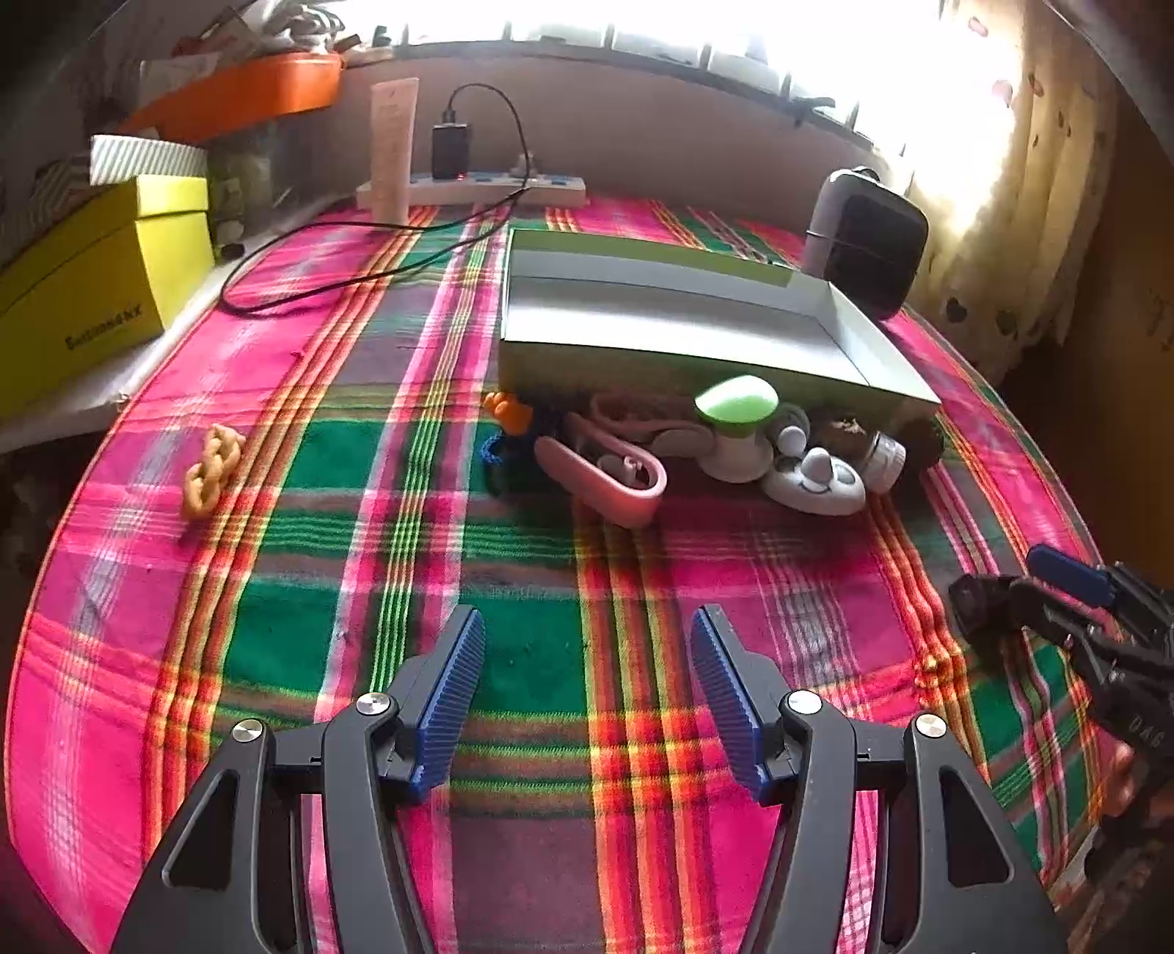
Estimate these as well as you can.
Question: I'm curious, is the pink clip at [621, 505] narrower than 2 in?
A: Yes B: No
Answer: A: Yes

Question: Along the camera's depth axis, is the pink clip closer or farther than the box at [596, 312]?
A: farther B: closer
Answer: B: closer

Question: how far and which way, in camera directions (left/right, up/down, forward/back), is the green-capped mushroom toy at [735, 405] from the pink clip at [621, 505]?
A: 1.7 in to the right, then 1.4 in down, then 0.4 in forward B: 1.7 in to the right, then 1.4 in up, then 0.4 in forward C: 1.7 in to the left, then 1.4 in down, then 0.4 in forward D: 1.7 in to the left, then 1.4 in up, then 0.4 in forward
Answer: B: 1.7 in to the right, then 1.4 in up, then 0.4 in forward

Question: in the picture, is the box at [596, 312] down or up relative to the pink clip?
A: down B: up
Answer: B: up

